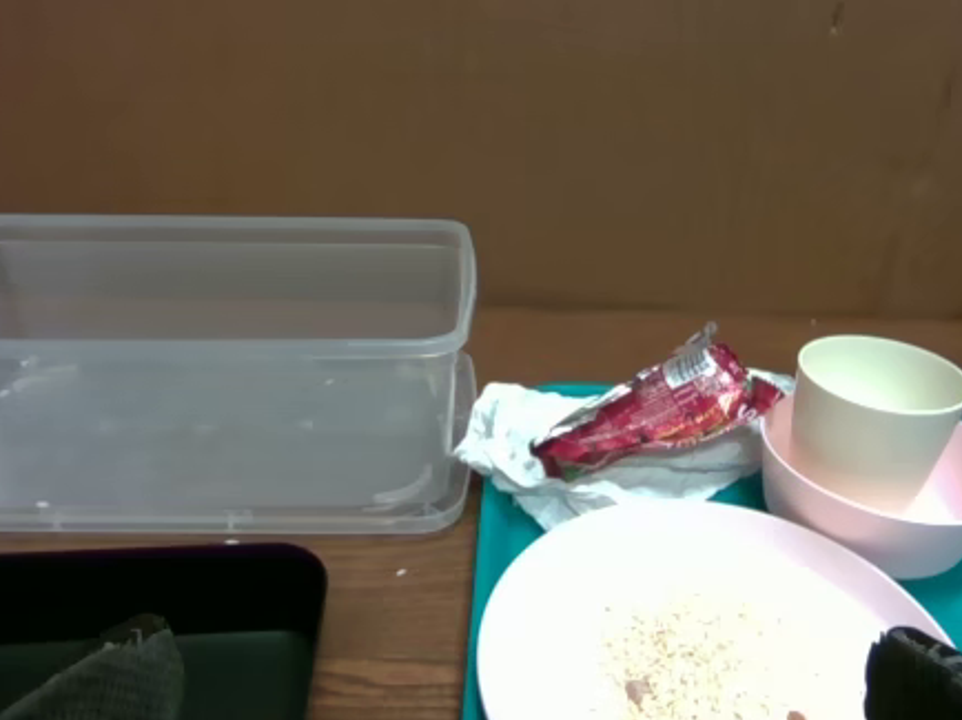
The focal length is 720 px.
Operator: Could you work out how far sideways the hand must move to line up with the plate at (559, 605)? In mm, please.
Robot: 13 millimetres to the right
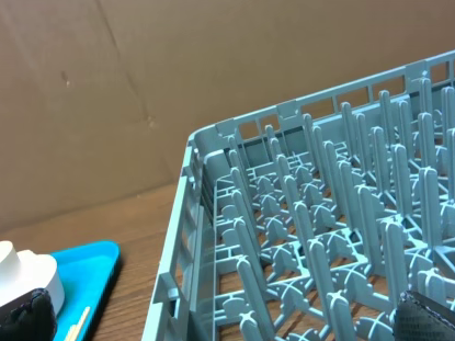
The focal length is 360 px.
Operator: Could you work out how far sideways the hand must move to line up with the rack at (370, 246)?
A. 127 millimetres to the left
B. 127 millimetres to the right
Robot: B. 127 millimetres to the right
